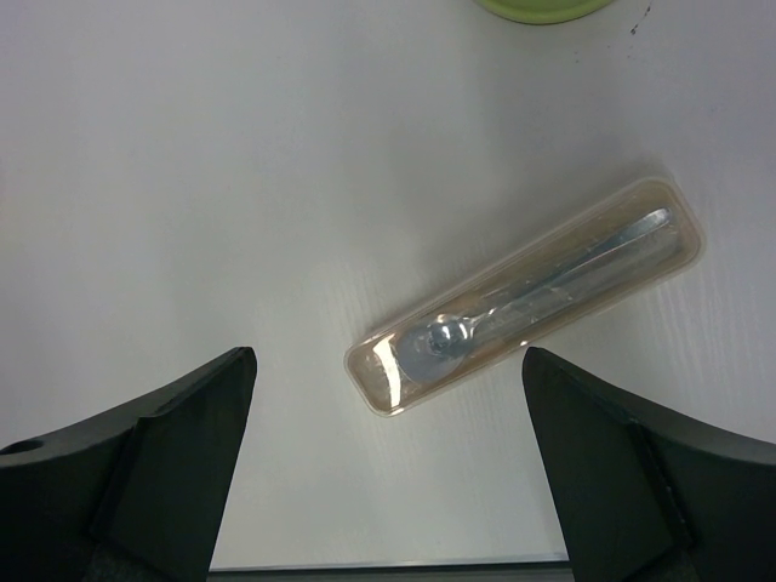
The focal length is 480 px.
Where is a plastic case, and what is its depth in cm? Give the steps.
Location: (639, 235)
Edges: (354, 380), (689, 210)
Size in pixels = √((689 − 354)² + (380 − 210)²) = 376 px
Physical size ≈ 20.2 cm
Depth = focal length × physical size / size in pixels = 480 × 20.2 / 376 = 25.8 cm
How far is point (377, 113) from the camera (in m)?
0.276
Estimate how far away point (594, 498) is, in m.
0.098
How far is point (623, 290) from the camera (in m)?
0.250
